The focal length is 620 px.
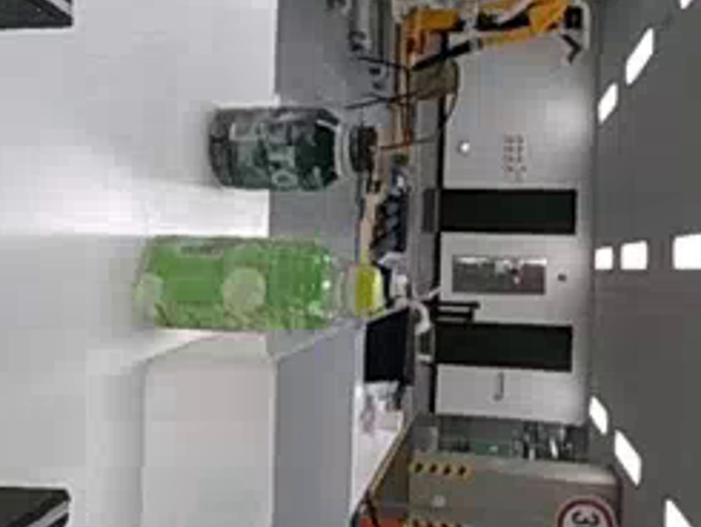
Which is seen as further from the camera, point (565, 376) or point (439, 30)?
point (565, 376)

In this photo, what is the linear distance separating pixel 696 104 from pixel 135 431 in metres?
5.70

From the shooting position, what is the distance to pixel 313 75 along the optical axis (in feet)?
11.63

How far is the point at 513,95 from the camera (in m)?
8.46

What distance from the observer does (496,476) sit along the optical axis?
6.76 m

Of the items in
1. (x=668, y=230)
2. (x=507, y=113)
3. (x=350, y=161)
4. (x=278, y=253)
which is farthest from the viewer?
(x=507, y=113)

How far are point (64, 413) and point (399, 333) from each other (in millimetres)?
1373

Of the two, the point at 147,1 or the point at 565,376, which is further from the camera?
the point at 565,376

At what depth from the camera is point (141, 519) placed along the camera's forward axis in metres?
0.41

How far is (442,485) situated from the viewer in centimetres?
683.7

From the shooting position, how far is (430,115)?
8.52m

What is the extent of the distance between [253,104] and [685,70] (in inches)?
228.95

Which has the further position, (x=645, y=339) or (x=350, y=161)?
(x=645, y=339)

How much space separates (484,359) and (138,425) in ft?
30.11

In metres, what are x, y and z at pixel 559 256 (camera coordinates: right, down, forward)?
(2.960, -0.104, 8.659)

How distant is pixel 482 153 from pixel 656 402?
4180mm

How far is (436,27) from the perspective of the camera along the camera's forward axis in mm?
6178

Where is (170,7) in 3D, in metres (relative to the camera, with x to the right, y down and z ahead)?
(-0.123, -0.175, 0.425)

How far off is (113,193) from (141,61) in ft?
0.29

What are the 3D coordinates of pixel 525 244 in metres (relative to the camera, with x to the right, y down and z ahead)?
(2.500, -0.269, 8.772)

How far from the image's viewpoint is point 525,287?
8843mm

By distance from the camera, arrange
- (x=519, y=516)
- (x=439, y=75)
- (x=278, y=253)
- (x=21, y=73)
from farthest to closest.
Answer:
(x=519, y=516) → (x=439, y=75) → (x=278, y=253) → (x=21, y=73)

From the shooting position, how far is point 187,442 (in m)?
0.41
